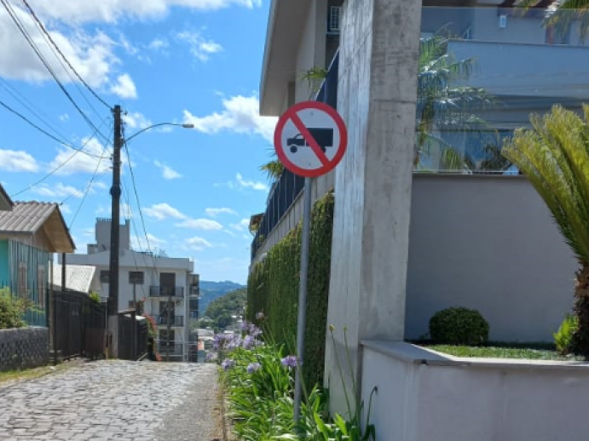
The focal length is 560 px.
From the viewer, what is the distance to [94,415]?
21.7ft

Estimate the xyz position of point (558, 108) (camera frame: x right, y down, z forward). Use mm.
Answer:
(1982, -841, 4169)

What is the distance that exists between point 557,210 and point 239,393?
14.1 ft

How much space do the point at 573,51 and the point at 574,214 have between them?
324 centimetres

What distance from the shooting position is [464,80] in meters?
6.20

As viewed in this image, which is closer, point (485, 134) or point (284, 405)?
point (284, 405)

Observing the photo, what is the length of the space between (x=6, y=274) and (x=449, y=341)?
13443 millimetres

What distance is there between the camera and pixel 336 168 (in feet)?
18.3

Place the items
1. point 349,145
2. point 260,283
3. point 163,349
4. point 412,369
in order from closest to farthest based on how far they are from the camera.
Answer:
point 412,369
point 349,145
point 260,283
point 163,349

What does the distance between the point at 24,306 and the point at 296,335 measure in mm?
7691

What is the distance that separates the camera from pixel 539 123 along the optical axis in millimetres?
4598

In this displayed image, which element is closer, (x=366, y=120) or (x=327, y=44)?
(x=366, y=120)

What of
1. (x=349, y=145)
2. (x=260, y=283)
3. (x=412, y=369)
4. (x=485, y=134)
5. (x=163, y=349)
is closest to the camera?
(x=412, y=369)

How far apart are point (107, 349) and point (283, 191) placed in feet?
31.4

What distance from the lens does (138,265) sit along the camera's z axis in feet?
190

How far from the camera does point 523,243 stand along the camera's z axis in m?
5.87

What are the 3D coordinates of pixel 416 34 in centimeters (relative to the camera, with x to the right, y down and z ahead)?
(97, -148, 442)

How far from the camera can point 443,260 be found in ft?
19.4

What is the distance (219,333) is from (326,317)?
518cm

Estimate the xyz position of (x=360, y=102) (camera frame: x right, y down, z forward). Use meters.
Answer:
(0.57, -1.01, 4.74)

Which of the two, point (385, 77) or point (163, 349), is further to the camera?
point (163, 349)

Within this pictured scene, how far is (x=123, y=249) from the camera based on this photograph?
147 feet

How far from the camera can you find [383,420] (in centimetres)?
375
